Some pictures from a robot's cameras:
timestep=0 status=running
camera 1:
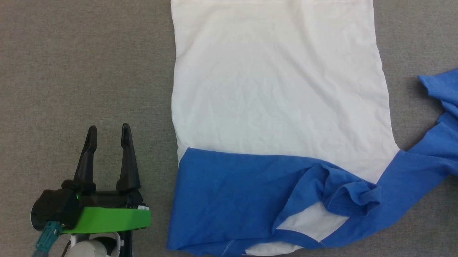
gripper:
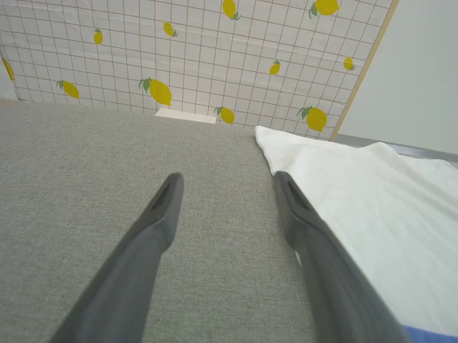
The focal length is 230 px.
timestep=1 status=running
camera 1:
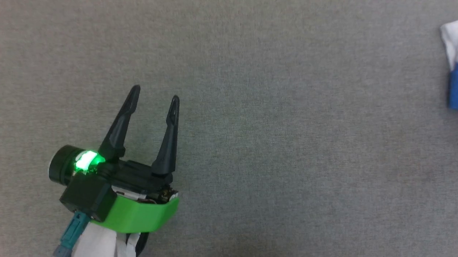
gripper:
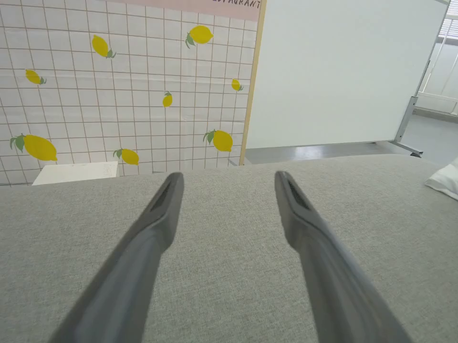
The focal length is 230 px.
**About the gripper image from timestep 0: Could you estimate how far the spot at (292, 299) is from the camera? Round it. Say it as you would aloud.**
Seventeen centimetres.

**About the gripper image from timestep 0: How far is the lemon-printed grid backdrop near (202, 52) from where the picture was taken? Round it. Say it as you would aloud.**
Seventy-five centimetres.

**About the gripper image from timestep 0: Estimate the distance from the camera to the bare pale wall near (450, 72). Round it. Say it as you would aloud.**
Ninety-two centimetres.

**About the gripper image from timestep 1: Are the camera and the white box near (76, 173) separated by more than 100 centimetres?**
Nope.

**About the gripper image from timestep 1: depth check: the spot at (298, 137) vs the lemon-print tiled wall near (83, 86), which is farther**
The spot at (298, 137).

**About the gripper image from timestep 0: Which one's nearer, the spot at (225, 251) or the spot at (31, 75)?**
The spot at (225, 251).

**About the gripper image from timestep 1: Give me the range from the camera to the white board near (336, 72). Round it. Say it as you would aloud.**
One hundred twelve centimetres.

